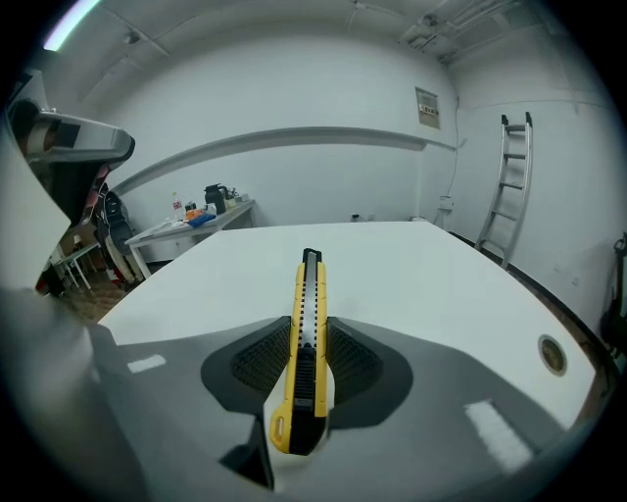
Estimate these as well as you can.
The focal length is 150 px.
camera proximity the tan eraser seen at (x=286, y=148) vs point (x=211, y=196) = not in view
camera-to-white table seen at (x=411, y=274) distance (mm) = 250
